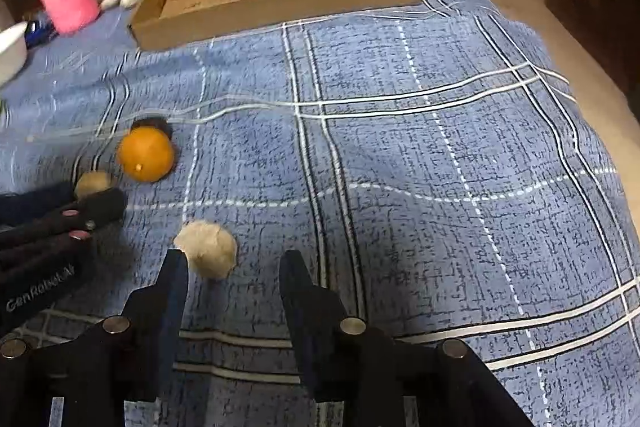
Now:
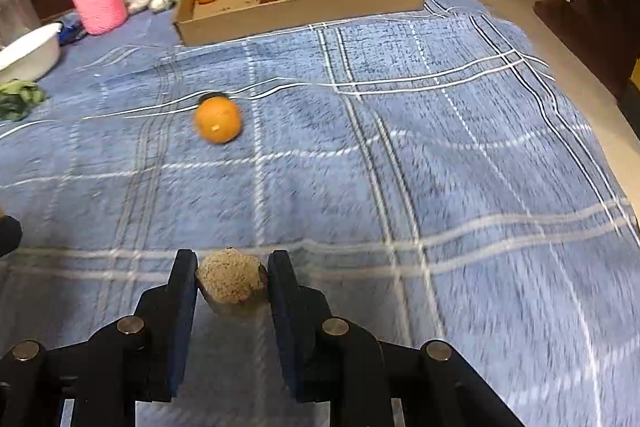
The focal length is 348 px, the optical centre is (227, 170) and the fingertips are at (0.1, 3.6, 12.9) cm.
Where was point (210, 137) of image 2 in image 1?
[135, 175]
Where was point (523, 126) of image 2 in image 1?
[533, 170]
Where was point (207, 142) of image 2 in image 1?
[134, 180]
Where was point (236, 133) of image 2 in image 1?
[168, 169]
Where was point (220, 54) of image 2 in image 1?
[169, 64]
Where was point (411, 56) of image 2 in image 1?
[397, 66]
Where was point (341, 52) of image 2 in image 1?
[310, 61]
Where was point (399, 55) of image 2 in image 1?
[382, 65]
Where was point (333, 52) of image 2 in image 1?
[300, 61]
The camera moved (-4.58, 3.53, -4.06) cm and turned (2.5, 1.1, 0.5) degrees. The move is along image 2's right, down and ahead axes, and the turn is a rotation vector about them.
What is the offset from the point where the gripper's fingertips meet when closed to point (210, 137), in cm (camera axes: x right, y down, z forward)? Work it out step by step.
Same point in image 1: (135, 175)
Lens distortion: small
With the camera's turn undone = (135, 175) rotated by (-2.5, -1.1, -0.5) degrees = (128, 191)
Disparity in x = 128 - 210 = -82 px
Pixels from centre = 128 - 227 = -99 px
Depth = (focal length · move right - pixels from centre · move ahead) / disparity = (348 · (-4.58) - (-99) · (-4.06)) / (-82) = (-1593.84 - 401.94) / (-82) = -1995.78 / (-82) = 24.3 cm
Right of the camera = (x - centre x) · depth / focal length = (210 - 227) · 24.3 / 348 = -1.2 cm
Down from the camera = (y - centre y) · depth / focal length = (137 - 170) · 24.3 / 348 = -2.3 cm
From the fingertips = (right, down, depth) - fingertips = (-1.2, -2.3, 24.3) - (0.1, 3.6, 12.9) = (-1.3, -5.9, 11.4) cm
Between the fingers? no
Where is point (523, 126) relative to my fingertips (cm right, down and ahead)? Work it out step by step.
Same point in image 1: (533, 170)
Lens distortion: too large to triangulate
Depth by eye ≈ 17.3 cm
Right of the camera ≈ 20.3 cm
Down from the camera ≈ -3.1 cm
From the fingertips = (right, down, depth) - fingertips = (20.3, -3.1, 17.3) - (0.1, 3.6, 12.9) = (20.2, -6.7, 4.4) cm
Between the fingers? no
